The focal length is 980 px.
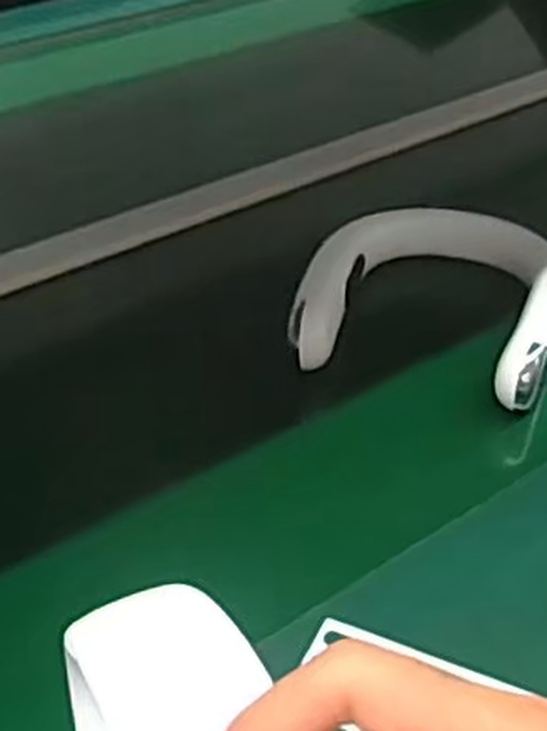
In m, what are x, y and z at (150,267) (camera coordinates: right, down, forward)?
(-0.187, -0.150, 1.589)

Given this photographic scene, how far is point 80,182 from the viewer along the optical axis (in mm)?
1532

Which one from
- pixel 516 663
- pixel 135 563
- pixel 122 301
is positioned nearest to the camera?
pixel 516 663

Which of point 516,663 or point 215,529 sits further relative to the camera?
point 215,529

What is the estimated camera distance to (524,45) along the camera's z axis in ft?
5.49

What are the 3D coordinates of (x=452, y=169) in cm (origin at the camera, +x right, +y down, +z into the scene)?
(31.2, -33.6, 168.8)

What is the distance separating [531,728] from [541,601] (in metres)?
0.38

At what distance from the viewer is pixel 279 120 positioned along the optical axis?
5.392 ft

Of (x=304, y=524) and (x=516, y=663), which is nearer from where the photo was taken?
(x=516, y=663)

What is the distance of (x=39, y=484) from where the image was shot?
5.151ft

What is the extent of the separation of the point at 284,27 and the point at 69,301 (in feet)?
1.80

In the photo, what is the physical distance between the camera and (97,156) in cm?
153.3

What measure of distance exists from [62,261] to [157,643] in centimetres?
62.5

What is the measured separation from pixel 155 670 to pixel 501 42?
158.4 centimetres

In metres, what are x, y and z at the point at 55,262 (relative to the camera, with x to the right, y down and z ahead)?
(-0.181, -0.085, 0.870)

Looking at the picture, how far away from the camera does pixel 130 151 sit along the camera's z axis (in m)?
1.56

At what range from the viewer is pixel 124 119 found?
1.53 m

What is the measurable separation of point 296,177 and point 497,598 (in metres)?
0.48

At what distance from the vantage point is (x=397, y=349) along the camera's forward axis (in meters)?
0.93

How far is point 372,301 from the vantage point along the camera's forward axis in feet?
2.98

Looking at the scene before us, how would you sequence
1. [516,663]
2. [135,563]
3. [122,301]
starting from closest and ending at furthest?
[516,663] → [135,563] → [122,301]

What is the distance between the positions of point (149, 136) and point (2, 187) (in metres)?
0.24

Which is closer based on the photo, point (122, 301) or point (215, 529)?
point (215, 529)
